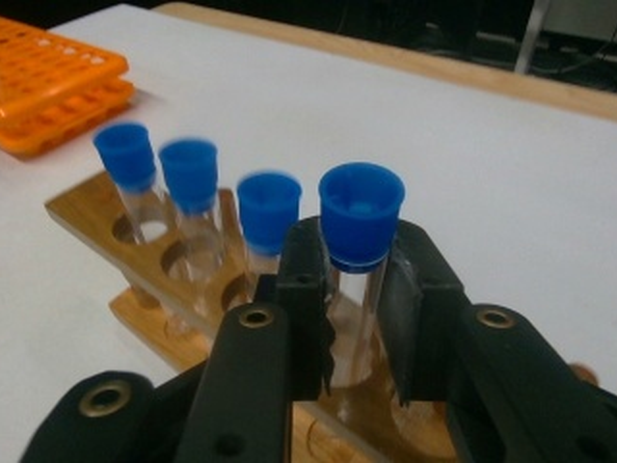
How far back from the lens is the point at (178, 89)? Answer in a sentence.

The distance between the lens and the point at (178, 89) is 43.1 cm.

does the camera sit more than 10 cm from the point at (506, 301)
Yes or no?

yes

At what distance from the camera does the point at (500, 355) appear? Answer in a sentence.

The camera's distance to the point at (500, 355) comes out to 6.0 cm.

